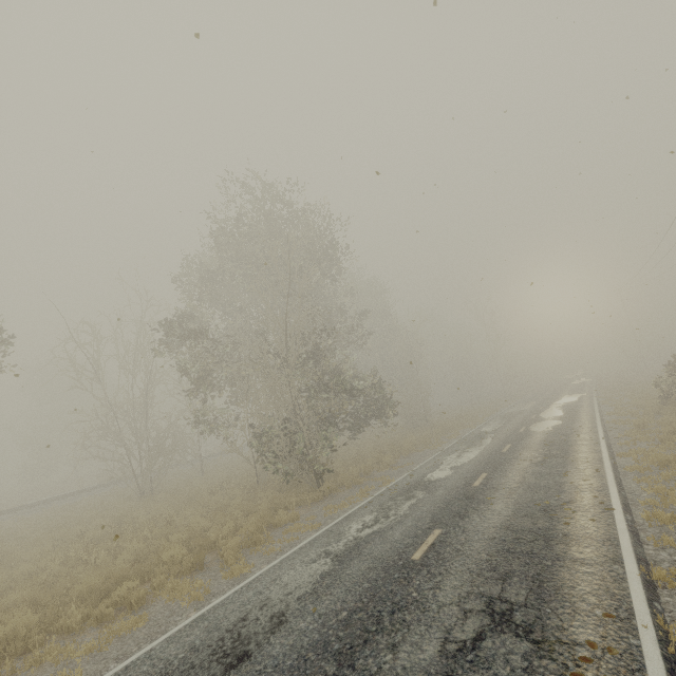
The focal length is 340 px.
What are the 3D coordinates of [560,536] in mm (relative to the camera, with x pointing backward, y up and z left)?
(-7074, -4145, -4654)

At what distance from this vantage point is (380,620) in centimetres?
540

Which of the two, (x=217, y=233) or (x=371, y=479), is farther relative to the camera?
(x=217, y=233)

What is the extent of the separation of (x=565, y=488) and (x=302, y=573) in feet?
25.0

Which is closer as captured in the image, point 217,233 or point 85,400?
point 217,233

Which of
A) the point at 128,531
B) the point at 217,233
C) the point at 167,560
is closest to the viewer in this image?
the point at 167,560

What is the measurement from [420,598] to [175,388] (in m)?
25.6

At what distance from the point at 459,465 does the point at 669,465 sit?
21.5 feet

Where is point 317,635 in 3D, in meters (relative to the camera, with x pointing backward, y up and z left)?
(-5.34, -4.70, 0.33)

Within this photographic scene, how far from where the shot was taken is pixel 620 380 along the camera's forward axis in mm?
34656

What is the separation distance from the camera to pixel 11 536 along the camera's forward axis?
17969mm

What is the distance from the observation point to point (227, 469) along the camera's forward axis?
2794 centimetres

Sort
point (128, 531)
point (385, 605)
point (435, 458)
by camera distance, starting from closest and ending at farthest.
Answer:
point (385, 605) → point (128, 531) → point (435, 458)

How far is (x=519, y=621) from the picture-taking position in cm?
488

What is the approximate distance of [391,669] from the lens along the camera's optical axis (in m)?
4.42

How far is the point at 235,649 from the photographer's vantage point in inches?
214

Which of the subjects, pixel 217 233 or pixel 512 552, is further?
pixel 217 233

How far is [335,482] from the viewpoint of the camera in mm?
15711

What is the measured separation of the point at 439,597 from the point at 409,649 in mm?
1250

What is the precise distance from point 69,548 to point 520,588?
15.0m

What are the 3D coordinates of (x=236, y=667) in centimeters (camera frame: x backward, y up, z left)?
(-501, -488, 151)
